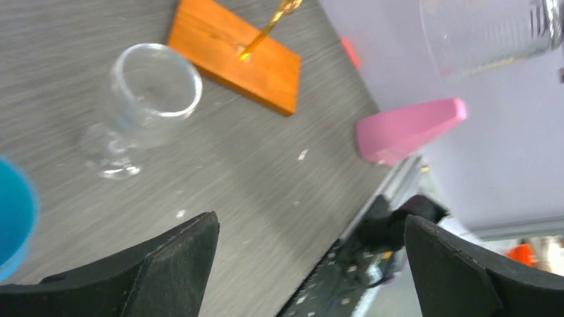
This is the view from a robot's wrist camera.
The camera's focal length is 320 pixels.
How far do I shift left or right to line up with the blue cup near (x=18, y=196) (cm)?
16.9 centimeters to the left.
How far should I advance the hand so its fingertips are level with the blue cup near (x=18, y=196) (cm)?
About 3.0 centimeters.
